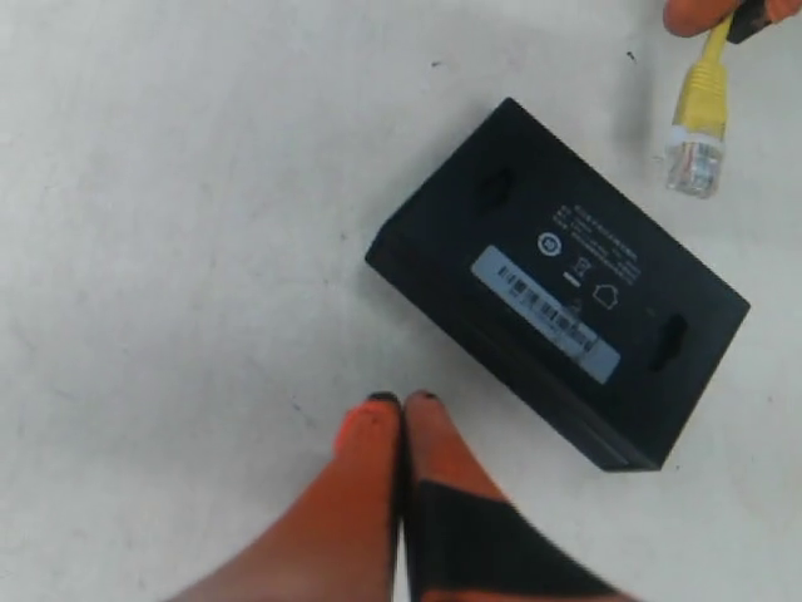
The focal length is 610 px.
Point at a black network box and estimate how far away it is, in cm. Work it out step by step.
Position in the image: (530, 260)
Opposite edges: (433, 174), (695, 403)
Apparent span = √((695 - 433)² + (403 - 174)²) = 348 px
Physical span ≈ 7.7 cm
Depth = focal length · physical span / apparent span = 610 · 7.7 / 348 = 13.5 cm
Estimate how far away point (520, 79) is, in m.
0.19
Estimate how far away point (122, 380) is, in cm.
13.5
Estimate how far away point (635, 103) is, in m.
0.20
